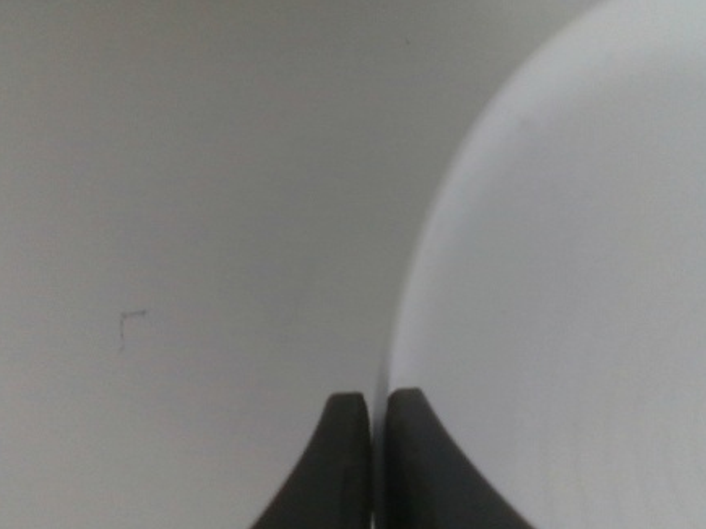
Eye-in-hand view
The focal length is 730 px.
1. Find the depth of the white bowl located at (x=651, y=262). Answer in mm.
~147 mm
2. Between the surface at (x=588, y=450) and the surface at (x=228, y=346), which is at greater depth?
the surface at (x=228, y=346)
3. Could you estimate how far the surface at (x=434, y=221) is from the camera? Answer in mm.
~249 mm
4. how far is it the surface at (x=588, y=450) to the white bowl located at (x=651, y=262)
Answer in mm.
~40 mm
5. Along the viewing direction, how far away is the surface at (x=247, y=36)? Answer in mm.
~266 mm
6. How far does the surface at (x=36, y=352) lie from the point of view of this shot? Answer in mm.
~231 mm
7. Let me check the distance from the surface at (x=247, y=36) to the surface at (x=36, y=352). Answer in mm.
~130 mm
